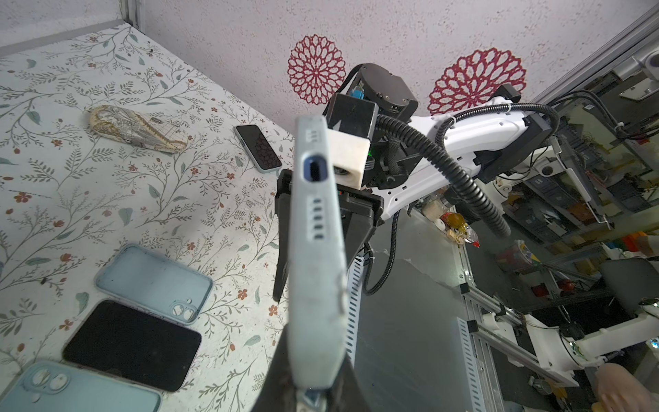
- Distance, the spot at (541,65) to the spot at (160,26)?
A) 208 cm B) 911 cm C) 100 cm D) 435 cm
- C
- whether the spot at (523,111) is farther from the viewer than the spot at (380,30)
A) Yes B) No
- B
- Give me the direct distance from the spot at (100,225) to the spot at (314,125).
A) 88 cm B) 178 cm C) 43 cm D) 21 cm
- C
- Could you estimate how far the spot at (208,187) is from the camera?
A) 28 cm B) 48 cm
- B
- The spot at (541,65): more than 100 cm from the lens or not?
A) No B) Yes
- A
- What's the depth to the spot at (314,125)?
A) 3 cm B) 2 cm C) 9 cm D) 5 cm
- C
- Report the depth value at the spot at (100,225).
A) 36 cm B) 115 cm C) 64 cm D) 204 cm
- A
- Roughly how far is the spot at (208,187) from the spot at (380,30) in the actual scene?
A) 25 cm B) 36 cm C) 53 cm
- C
